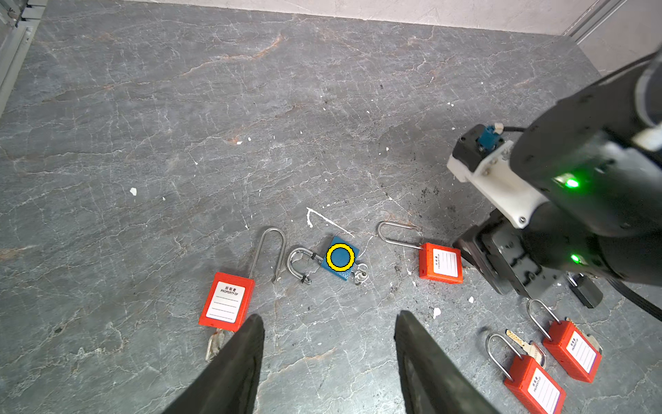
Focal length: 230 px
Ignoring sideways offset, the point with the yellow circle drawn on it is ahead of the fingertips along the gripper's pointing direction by six inches.
